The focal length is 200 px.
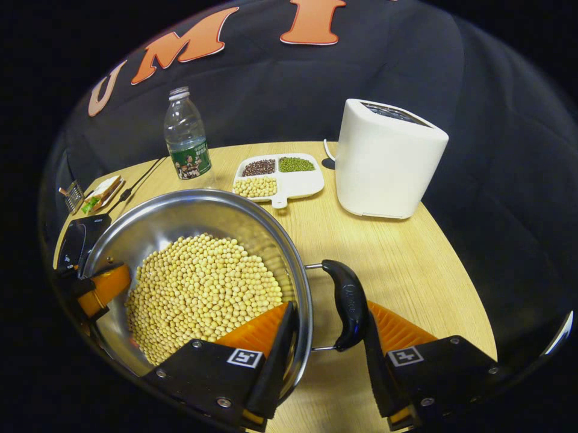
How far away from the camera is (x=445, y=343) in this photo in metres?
0.046

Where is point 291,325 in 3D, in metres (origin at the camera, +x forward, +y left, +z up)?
(0.104, 0.002, -0.078)

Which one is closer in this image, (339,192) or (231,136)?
(339,192)

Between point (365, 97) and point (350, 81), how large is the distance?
0.242 ft

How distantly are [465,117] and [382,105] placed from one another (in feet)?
1.378

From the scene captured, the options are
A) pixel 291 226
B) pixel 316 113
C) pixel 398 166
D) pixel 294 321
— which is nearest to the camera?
pixel 294 321

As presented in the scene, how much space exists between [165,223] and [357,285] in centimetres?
22.8

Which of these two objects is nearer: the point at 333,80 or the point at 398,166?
the point at 398,166

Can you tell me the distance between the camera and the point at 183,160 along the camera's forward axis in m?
0.237

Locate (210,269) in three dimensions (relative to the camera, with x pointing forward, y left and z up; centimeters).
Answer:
(19.3, 8.8, -6.4)

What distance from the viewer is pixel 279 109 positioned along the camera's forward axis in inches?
18.58

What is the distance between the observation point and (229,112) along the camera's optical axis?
1.532 feet

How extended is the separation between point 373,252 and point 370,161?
0.125 m

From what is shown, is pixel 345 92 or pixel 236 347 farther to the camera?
pixel 345 92

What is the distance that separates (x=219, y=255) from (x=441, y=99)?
2.441 ft

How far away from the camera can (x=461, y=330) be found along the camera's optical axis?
0.112 meters

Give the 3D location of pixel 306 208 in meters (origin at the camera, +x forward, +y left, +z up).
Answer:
(0.283, -0.026, 0.014)

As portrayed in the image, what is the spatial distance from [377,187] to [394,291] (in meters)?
0.143

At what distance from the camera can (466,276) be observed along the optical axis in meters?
0.166

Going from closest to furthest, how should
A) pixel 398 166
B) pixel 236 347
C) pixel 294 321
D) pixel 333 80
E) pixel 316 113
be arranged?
pixel 236 347 → pixel 294 321 → pixel 398 166 → pixel 333 80 → pixel 316 113

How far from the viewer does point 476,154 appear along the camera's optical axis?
0.366m

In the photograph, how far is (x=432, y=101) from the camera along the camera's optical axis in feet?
1.234

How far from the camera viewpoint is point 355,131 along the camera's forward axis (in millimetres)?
200
